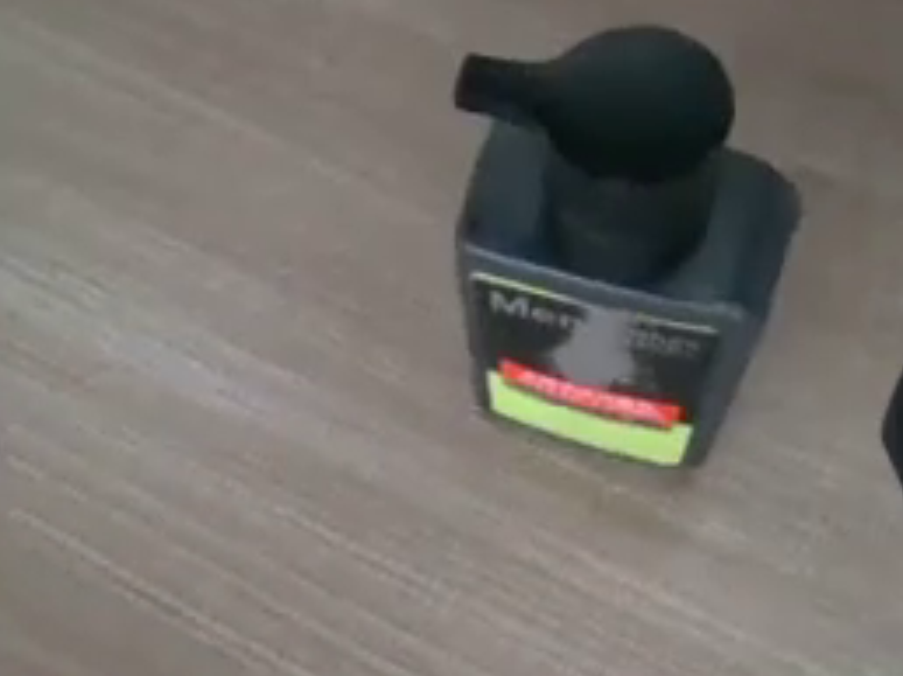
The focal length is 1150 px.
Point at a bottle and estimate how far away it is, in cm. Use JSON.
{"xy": [628, 218], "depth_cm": 21.0}
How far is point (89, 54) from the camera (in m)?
0.39
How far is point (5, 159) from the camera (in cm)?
38.4
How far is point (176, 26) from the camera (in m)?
0.39
